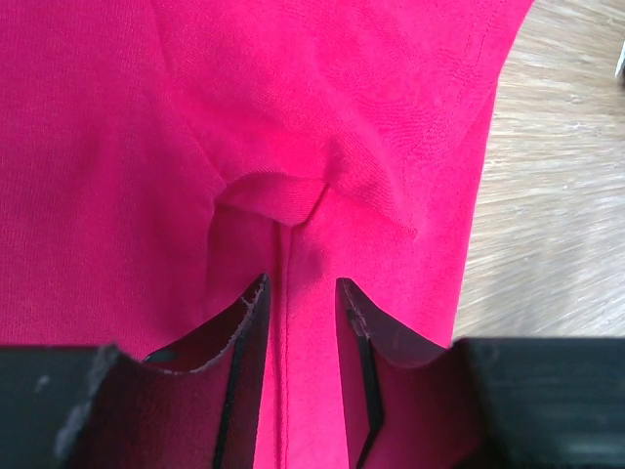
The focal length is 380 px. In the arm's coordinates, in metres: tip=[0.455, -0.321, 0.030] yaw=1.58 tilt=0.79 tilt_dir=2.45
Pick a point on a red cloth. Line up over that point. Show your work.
Red cloth: pixel (196, 147)
Spot straight below the gripper: (289, 273)
Offset right in the picture ≈ -0.035 m
Offset up in the picture ≈ 0.052 m
Picture right, in the arm's axes = (cos(yaw), sin(yaw)) = (cos(1.58), sin(1.58)) = (-0.009, 1.000)
Picture up, in the arm's axes = (-sin(yaw), cos(yaw)) = (-1.000, -0.009)
Move = offset right * picture right + offset up * picture up = -0.035 * (-0.009, 1.000) + 0.052 * (-1.000, -0.009) = (-0.052, -0.035) m
Goal = tip + move = (0.455, -0.321) + (-0.052, -0.035) = (0.403, -0.356) m
Distance to move = sqrt((-0.052)^2 + (-0.035)^2) = 0.063 m
Already lined up (within 0.02 m)? 0.063 >= 0.02, so no
